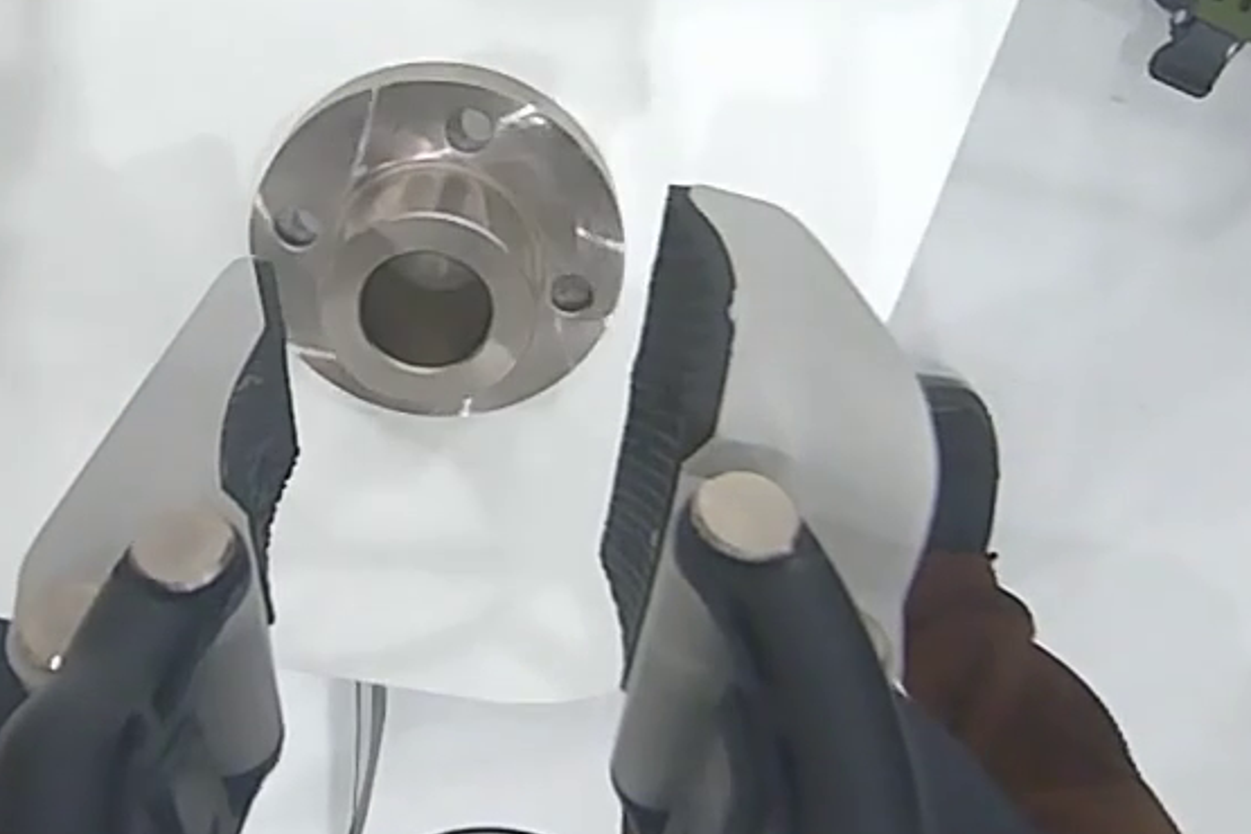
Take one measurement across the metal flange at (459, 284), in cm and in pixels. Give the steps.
Real size ~ 5.3 cm
Opposite edges: (371, 72), (511, 407)
Size in pixels = sqrt((511 - 371)**2 + (407 - 72)**2) = 363 px
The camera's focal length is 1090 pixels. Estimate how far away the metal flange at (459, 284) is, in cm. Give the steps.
Depth = focal length * real size / size in pixels = 1090 * 5.3 / 363 = 15.9 cm
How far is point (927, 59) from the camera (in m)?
0.14
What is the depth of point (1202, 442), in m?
0.89
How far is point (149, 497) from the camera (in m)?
0.10
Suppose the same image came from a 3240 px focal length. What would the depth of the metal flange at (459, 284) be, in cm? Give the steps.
Depth = focal length * real size / size in pixels = 3240 * 5.3 / 363 = 47.3 cm
